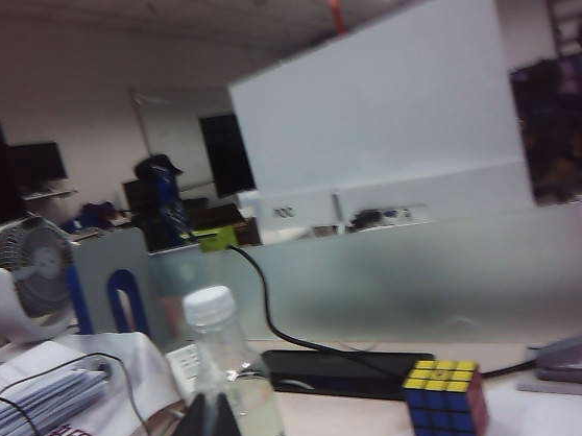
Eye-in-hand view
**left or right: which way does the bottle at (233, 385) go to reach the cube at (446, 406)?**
right

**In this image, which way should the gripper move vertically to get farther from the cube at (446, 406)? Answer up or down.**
up

